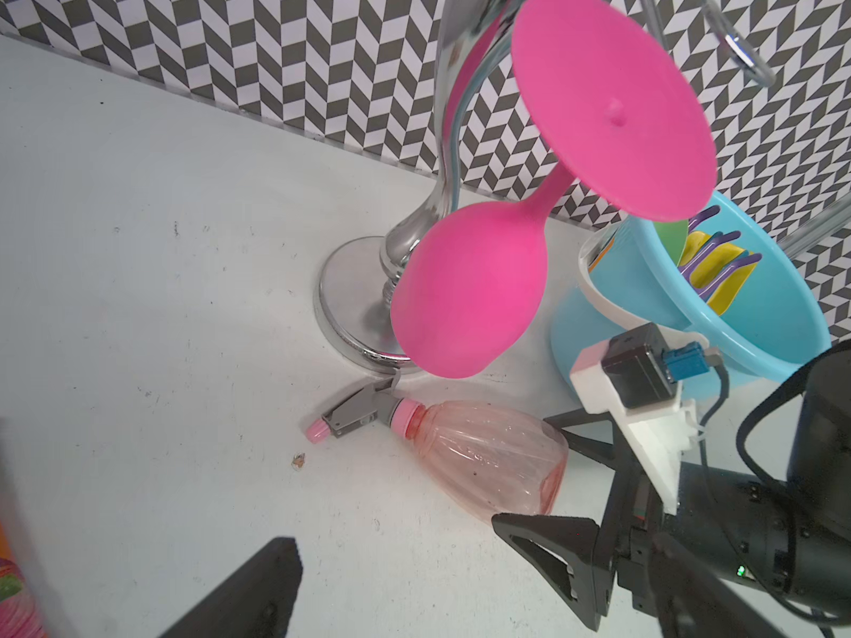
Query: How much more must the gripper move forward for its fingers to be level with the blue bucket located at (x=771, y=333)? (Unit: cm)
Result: 25.1 centimeters
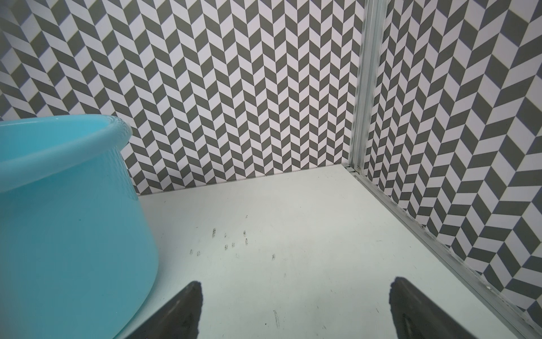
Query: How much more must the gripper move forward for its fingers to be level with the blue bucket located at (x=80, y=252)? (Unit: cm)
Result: 4.1 centimeters
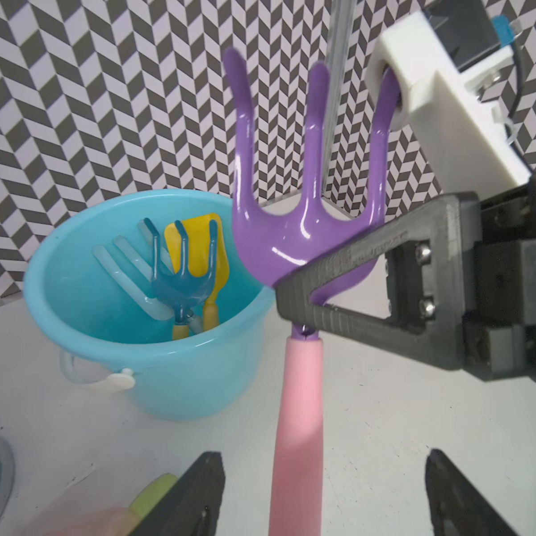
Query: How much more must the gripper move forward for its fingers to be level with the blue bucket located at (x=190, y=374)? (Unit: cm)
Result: 15.5 centimeters
